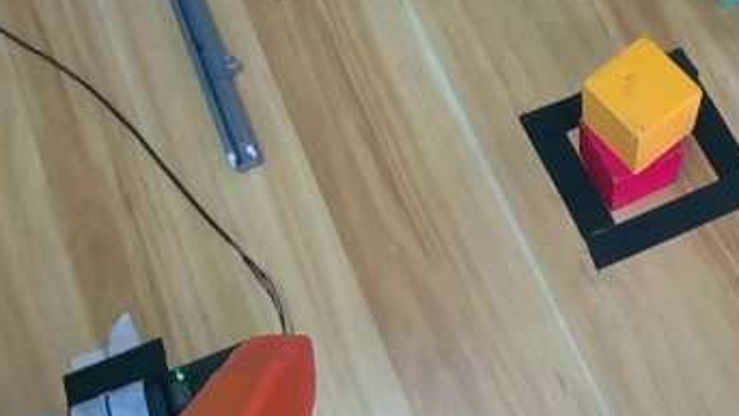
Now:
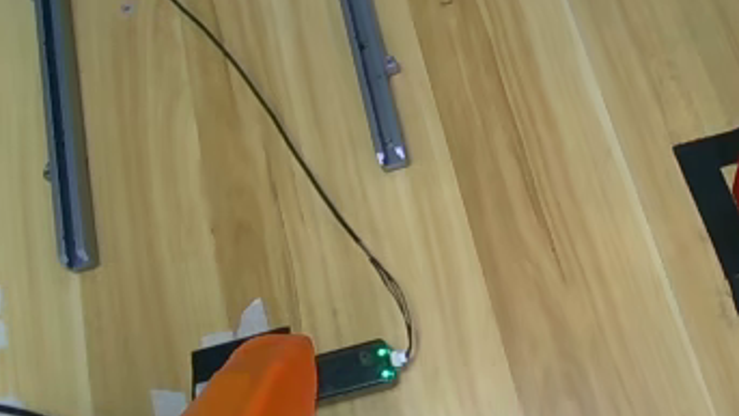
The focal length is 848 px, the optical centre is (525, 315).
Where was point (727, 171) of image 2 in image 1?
[572, 135]
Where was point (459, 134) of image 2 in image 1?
[309, 126]
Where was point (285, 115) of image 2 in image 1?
[129, 125]
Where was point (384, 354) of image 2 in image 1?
hidden
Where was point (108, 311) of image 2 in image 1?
out of view
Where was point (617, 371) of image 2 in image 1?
[489, 339]
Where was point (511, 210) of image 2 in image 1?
[369, 195]
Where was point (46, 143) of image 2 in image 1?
out of view
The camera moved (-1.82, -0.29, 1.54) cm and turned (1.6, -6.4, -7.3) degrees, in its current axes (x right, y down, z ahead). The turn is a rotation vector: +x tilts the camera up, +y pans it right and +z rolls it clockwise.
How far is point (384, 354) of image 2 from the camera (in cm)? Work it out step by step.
Same point in image 1: hidden, so can't triangulate
Estimated depth ≈ 43.1 cm
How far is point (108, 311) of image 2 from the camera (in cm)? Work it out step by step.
Same point in image 1: out of view, so can't triangulate
Estimated depth ≈ 47.1 cm
